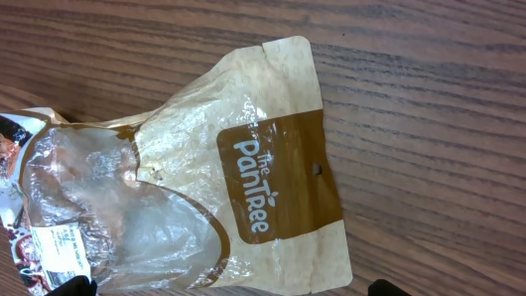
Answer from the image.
Prompt: How far forward, along the gripper's axis, is the white barcode label near (58, 241) from the tips of the jaws in inches? Return JSON.
Response: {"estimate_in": 3.7}

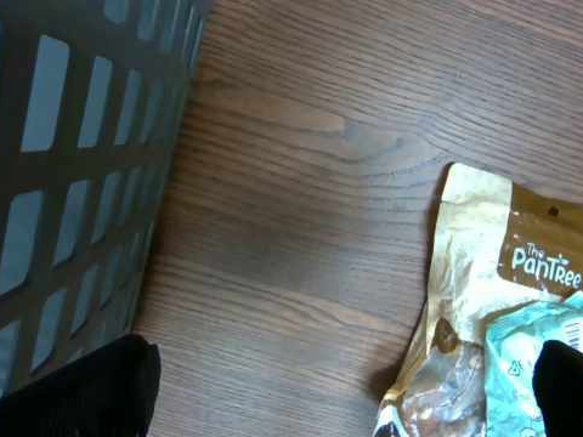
Prompt: How far forward, along the gripper's axis, is the grey basket near (69, 68) from the tips of the jaws in inches? Return JSON.
Response: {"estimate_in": 1.7}

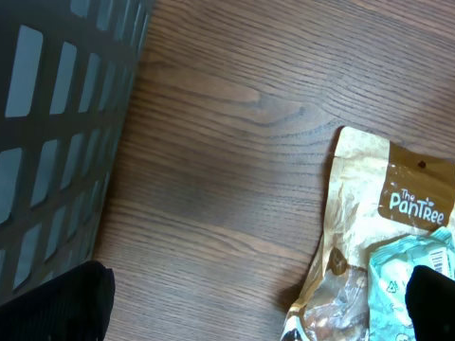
Prompt: How far forward, along the gripper's axis, is the grey slatted basket near (25, 212) from the tips of the jaws in inches? Return JSON.
Response: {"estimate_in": 1.3}

